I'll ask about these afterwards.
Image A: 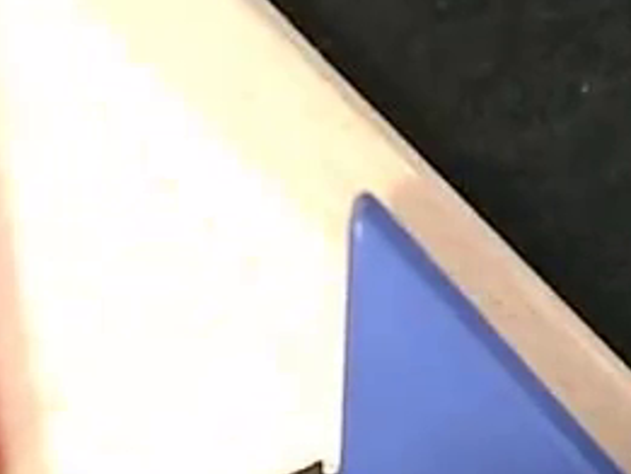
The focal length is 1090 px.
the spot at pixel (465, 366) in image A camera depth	11 cm
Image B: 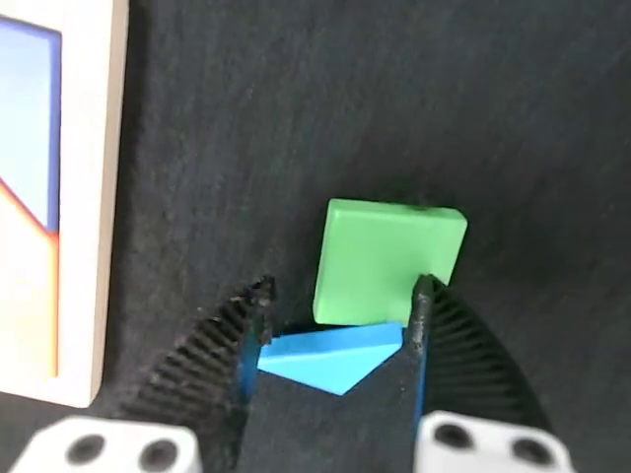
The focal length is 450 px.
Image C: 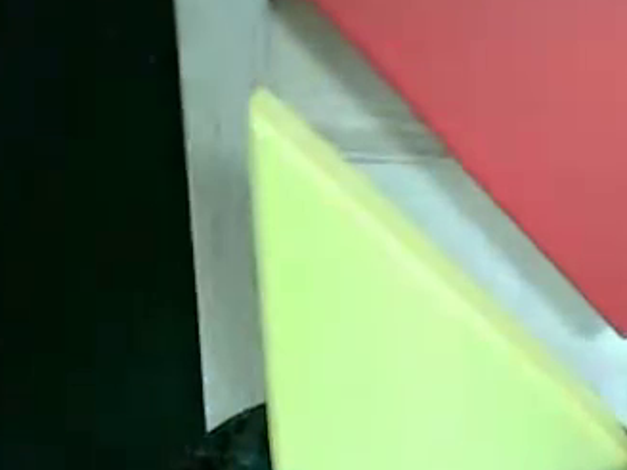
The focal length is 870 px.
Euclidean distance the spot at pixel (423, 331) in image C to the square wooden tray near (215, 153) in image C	4 cm
